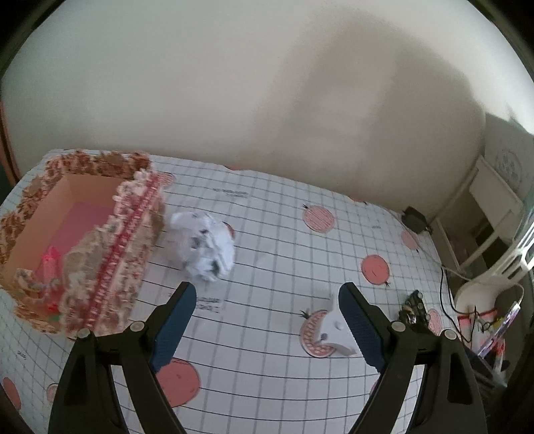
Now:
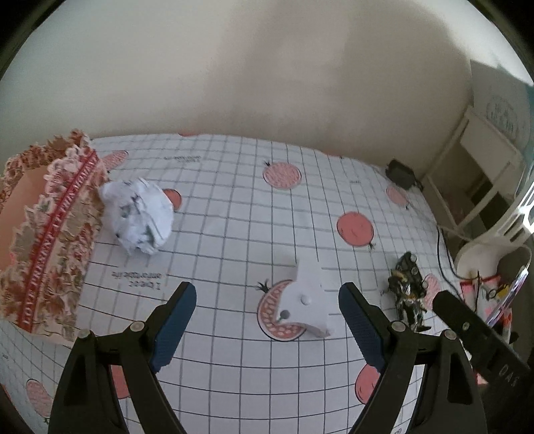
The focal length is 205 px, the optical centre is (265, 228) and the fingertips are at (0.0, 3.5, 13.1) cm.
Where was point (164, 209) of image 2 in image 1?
[228, 244]
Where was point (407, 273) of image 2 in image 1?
[414, 308]
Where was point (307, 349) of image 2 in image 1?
[336, 364]
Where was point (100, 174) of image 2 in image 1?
[159, 199]
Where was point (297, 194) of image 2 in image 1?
[330, 237]
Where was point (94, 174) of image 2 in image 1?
[156, 199]
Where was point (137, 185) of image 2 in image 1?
[204, 219]
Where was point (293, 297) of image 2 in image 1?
[330, 323]
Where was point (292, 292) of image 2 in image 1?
[329, 320]
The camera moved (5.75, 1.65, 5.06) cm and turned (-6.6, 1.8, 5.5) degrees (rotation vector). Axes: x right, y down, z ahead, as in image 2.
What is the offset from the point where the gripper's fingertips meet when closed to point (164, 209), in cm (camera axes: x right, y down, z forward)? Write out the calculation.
Same point in image 1: (228, 244)
Lens distortion: too large to triangulate
Depth by eye ≈ 20.5 cm
Right of the camera ≈ -11.1 cm
Down from the camera ≈ -2.1 cm
Offset = (right, down, depth) − fingertips = (-11.1, -2.1, 20.5) − (0.0, 3.5, 13.1) = (-11.1, -5.6, 7.4) cm
Between the fingers? no
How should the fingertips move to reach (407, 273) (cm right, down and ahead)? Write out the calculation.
Same point in image 1: (414, 308)
Lens distortion: too large to triangulate
Depth by eye ≈ 23.6 cm
Right of the camera ≈ 20.1 cm
Down from the camera ≈ 6.5 cm
Offset = (right, down, depth) − fingertips = (20.1, 6.5, 23.6) − (0.0, 3.5, 13.1) = (20.1, 3.0, 10.5) cm
Between the fingers? no
